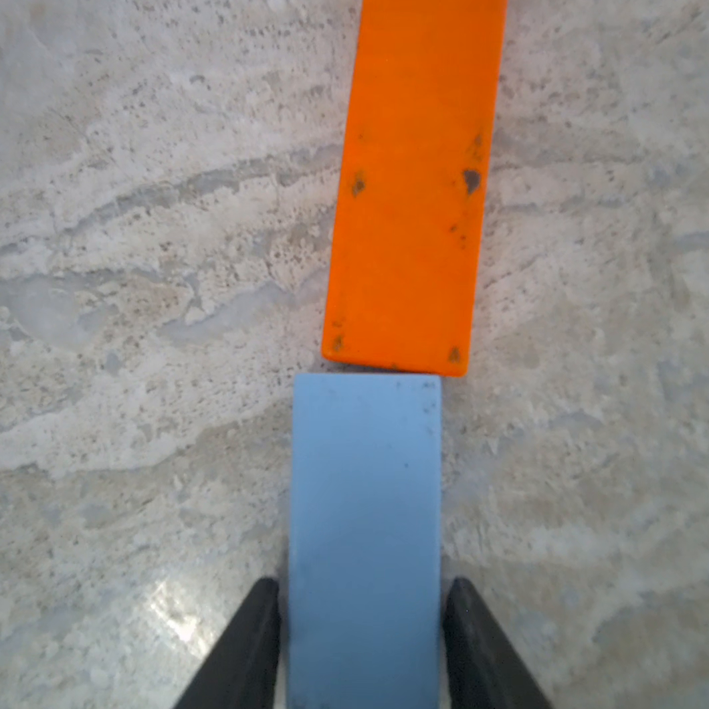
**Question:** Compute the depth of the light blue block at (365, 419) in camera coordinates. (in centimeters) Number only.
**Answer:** 8.6

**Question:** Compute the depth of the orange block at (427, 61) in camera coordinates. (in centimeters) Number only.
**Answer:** 8.9

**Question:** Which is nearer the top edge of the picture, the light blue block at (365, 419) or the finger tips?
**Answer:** the light blue block at (365, 419)

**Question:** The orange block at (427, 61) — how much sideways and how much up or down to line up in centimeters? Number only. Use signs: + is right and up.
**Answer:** (1.1, 9.5)

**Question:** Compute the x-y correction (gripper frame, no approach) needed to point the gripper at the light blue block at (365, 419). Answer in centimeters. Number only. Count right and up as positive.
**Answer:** (-0.1, 3.8)

